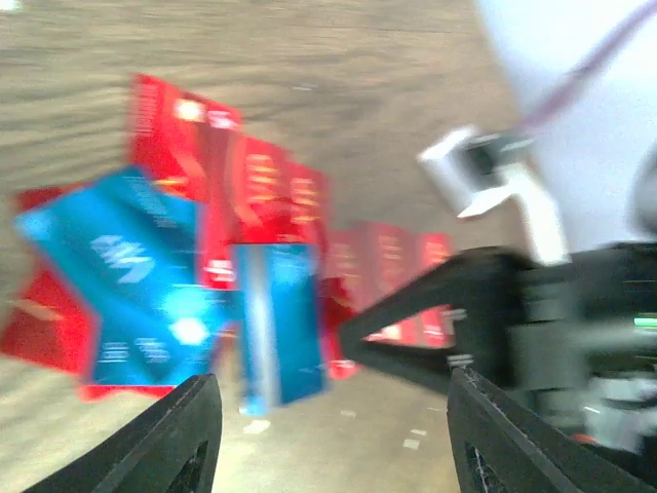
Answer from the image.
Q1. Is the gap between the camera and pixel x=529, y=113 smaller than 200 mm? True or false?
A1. False.

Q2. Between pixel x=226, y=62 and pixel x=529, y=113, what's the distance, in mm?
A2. 456

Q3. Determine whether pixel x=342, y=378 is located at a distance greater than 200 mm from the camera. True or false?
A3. True.

